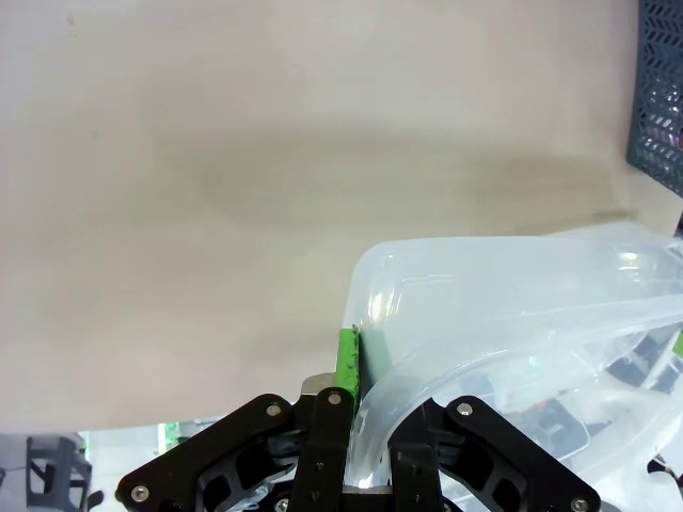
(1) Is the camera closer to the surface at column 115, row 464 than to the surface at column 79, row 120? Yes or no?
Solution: No
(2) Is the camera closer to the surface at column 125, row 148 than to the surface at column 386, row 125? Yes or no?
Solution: Yes
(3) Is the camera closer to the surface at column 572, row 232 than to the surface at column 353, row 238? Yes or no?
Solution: No
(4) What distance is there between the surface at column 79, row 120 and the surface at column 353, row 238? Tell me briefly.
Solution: Looks like 25.1 cm.
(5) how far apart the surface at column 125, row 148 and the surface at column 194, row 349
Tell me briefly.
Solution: Straight line: 20.5 cm.
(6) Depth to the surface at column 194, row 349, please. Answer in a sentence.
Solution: I'd estimate 36.1 cm.
